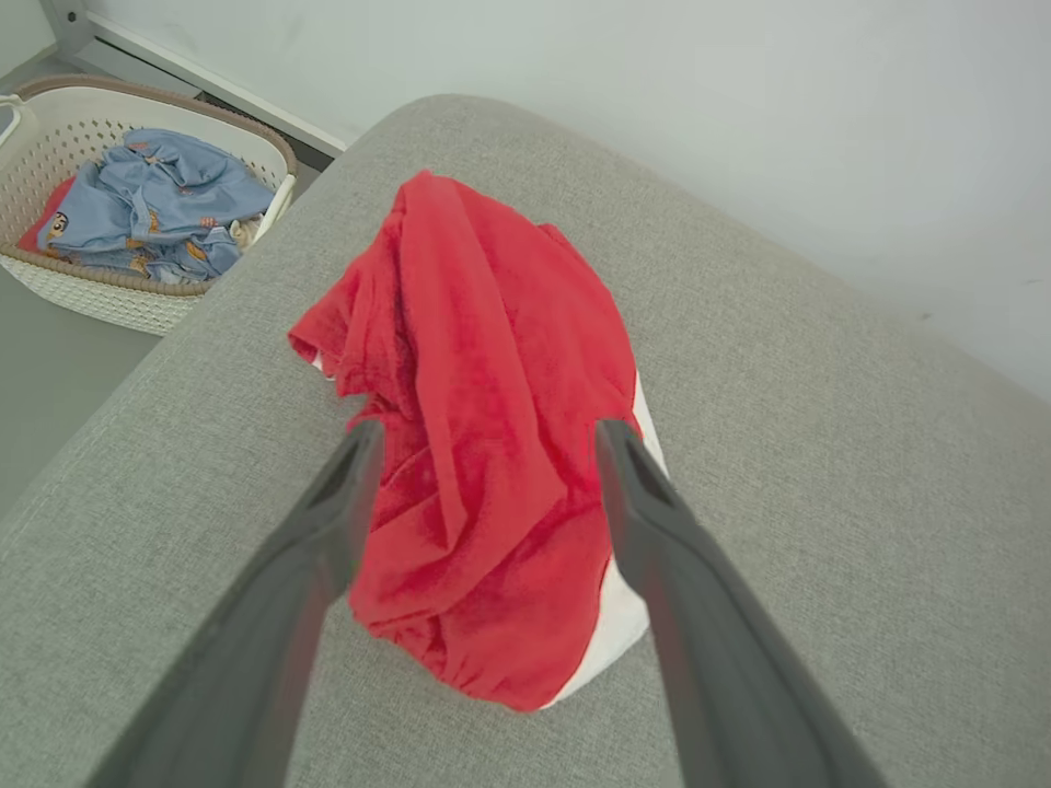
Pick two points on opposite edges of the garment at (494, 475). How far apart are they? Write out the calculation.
Physical span ≈ 21.2 cm
Edge pixels: (423, 170), (548, 707)
Span in pixels = √((548 − 423)² + (707 − 170)²) = 551 px
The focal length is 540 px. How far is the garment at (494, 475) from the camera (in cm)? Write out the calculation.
Depth = focal length × physical span ÷ span in pixels = 540 × 21.2 ÷ 551 = 20.8 cm
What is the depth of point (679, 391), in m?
0.279
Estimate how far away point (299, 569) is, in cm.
7.2
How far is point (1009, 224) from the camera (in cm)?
42.3
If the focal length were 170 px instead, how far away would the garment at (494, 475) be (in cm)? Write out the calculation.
Depth = focal length × physical span ÷ span in pixels = 170 × 21.2 ÷ 551 = 6.5 cm
